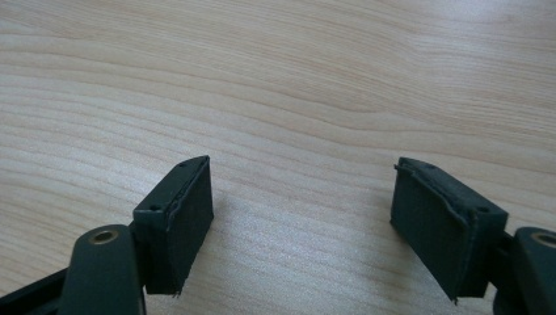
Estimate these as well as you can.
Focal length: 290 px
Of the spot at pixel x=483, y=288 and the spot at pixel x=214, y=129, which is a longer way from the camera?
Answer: spot at pixel x=214, y=129
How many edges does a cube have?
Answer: A cube has twelve edges.
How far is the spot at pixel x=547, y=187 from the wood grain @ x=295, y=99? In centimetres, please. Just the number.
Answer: 10.8
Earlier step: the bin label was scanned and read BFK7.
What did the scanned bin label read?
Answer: BFK7.
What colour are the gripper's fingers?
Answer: Black or very dark grey.
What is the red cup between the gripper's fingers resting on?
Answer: There's no cup; the space between them is empty.
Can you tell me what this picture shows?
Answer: Two gripper fingers are held open above a bare surface with a wood-grain pattern.
